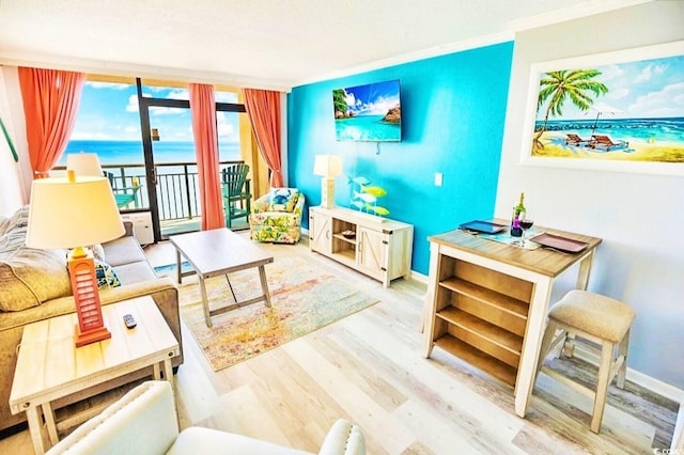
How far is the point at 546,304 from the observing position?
1.70 meters

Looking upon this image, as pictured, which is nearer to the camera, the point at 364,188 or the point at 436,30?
the point at 436,30

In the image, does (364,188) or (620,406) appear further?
(364,188)

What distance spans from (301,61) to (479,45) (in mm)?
1886

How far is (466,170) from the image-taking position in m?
3.06

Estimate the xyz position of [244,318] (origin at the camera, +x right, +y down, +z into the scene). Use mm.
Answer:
(-845, 789, 2850)

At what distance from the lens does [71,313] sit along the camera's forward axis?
1678 mm

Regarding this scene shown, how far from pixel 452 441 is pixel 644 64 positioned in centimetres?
240

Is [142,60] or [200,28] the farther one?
[142,60]

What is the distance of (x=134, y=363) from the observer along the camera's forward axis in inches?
55.4

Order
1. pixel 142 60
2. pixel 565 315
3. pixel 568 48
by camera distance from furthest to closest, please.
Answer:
1. pixel 142 60
2. pixel 568 48
3. pixel 565 315

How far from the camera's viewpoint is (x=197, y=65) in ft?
13.3

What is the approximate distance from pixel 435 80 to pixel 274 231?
2.90m

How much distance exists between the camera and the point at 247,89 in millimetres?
4992

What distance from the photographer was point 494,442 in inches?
67.5

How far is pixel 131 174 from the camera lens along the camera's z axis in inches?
195

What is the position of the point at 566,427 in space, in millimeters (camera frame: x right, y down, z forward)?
(1237, 1102, 1813)

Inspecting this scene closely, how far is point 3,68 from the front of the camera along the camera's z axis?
352cm

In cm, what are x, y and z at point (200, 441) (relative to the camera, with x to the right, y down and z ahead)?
(-50, 76, 118)

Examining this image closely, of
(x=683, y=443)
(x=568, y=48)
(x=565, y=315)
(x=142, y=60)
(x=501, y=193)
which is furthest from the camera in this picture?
(x=142, y=60)

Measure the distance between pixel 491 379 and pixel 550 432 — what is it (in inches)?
17.0

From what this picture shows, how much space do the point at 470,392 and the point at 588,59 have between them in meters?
2.26

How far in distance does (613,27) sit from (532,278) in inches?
65.5
